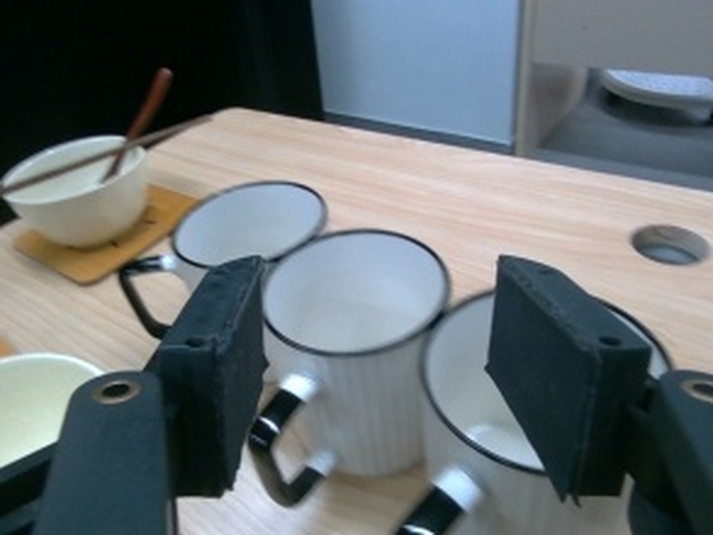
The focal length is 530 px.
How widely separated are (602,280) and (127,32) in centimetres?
124.8

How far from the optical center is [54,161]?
486 mm

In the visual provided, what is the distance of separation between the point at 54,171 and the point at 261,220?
0.745ft

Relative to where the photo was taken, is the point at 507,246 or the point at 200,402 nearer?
the point at 200,402

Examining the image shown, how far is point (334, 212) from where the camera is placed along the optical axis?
1.547 feet

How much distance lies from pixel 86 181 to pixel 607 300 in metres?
0.466

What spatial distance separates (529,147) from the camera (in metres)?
1.692

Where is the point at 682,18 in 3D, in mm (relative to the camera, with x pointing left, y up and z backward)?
(-755, 579, -1243)

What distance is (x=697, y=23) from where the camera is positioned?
1.233 m

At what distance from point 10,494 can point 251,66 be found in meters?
1.631

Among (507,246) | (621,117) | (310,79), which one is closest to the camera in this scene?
(507,246)

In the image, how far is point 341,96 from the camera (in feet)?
6.235

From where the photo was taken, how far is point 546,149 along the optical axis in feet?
5.703

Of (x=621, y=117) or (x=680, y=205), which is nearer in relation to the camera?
(x=680, y=205)

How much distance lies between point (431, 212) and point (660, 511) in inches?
15.61

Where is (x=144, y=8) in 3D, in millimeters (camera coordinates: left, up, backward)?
(509, 624, -1239)

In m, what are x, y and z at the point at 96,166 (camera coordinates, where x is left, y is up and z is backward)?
(0.253, 0.098, -0.502)

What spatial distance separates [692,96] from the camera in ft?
5.566

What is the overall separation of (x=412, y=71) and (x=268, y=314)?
159.9cm

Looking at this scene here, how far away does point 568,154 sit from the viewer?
1695mm

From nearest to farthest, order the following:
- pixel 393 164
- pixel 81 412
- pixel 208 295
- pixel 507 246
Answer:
pixel 81 412 < pixel 208 295 < pixel 507 246 < pixel 393 164

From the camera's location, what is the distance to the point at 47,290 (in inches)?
16.83
